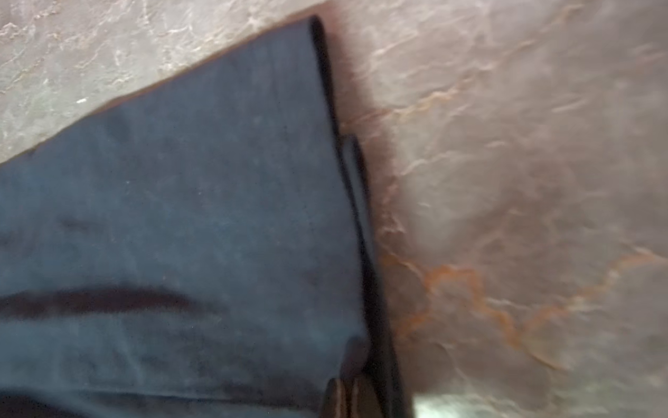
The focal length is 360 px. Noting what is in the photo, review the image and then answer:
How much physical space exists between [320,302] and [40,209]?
0.16 m

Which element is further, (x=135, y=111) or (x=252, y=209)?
(x=135, y=111)

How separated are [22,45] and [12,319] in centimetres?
13.9

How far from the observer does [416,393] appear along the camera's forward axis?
4.43 inches

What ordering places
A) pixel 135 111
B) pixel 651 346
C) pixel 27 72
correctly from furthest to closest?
pixel 27 72
pixel 135 111
pixel 651 346

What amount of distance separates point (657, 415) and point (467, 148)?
0.258 feet

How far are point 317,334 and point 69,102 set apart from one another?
168 mm

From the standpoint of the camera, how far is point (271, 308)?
126 millimetres

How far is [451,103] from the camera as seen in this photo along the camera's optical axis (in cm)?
10.7

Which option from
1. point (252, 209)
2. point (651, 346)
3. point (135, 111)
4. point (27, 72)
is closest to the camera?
point (651, 346)

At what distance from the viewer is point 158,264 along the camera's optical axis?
0.473 ft

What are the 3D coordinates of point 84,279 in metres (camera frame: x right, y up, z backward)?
(-0.111, -0.029, -0.163)

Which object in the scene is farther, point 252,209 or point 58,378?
point 58,378

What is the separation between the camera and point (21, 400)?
0.579 ft

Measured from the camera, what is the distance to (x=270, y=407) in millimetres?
128

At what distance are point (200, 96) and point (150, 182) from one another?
0.04 metres

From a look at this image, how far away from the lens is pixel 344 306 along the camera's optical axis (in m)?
0.12

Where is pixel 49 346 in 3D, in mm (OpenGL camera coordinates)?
(-127, -57, -164)

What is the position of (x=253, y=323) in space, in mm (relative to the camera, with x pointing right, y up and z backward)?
(-28, -37, -128)

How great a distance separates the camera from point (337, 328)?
4.71 inches

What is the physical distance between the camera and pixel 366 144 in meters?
0.12

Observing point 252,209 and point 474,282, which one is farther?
point 252,209
